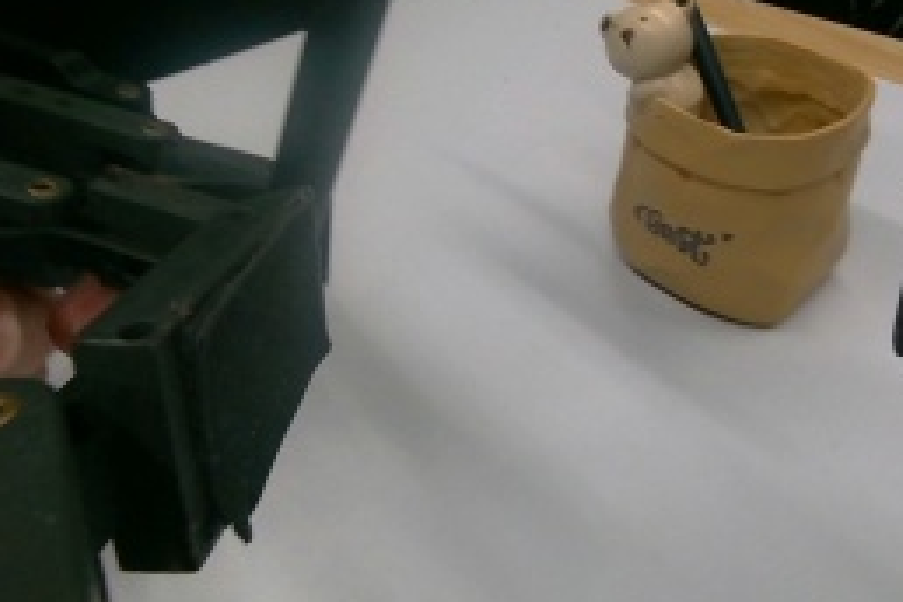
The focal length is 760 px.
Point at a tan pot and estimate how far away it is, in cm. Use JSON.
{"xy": [729, 197], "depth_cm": 23.4}
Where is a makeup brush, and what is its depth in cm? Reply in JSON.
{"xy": [708, 61], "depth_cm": 26.2}
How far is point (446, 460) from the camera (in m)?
0.227
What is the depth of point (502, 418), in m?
0.237
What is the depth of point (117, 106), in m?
0.176
